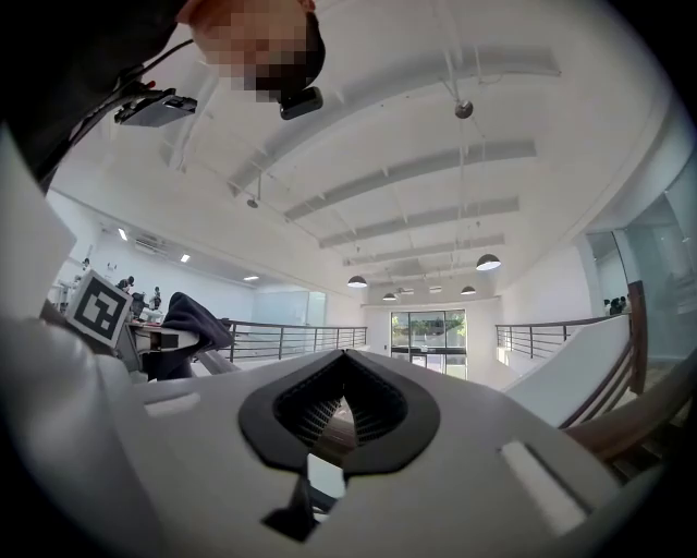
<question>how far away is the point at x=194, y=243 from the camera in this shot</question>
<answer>Approx. 2.18 m.</answer>
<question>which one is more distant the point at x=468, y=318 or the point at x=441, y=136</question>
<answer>The point at x=468, y=318.</answer>
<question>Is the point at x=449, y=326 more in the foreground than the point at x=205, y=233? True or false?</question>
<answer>False.</answer>
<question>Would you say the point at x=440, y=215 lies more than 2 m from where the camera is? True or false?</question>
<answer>True.</answer>
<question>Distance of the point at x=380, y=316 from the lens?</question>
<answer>Approx. 6.89 m.</answer>
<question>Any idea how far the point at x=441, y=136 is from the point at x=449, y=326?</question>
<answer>Approx. 6.39 m.</answer>
